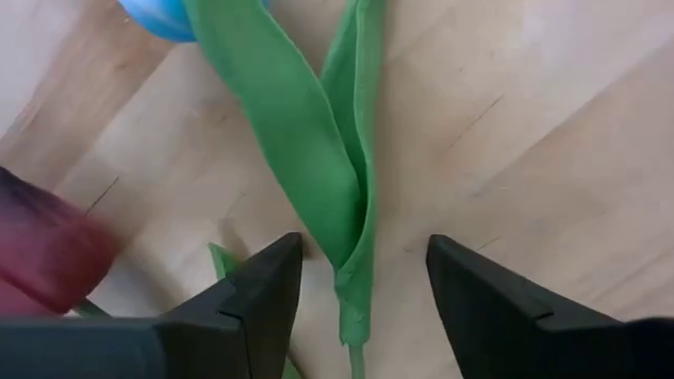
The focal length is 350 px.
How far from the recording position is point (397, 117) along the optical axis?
8.9cm

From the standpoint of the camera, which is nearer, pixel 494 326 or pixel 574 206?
pixel 494 326

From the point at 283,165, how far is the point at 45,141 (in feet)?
0.245

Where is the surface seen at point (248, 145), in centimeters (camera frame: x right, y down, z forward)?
(-2.4, -1.2, 9.5)

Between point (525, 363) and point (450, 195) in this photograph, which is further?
point (450, 195)

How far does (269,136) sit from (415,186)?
4.3cm

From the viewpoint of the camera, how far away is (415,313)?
0.358 feet

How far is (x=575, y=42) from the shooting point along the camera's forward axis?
81mm

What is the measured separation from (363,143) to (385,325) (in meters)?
0.062

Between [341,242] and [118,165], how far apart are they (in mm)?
68

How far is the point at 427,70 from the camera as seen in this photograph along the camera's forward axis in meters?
0.085

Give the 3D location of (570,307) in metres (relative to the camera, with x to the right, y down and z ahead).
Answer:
(0.043, 0.022, 0.063)

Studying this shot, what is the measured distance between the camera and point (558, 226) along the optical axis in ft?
0.316

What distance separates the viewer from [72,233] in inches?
3.69

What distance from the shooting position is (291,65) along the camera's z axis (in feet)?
0.244

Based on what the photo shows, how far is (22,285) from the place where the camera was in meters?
0.083

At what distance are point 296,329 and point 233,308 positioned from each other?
6.1 cm

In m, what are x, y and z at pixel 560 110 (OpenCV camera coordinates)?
(0.056, -0.020, 0.086)

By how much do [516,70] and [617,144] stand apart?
3.3 cm

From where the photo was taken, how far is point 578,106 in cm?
8.5

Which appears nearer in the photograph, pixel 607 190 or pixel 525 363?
pixel 525 363
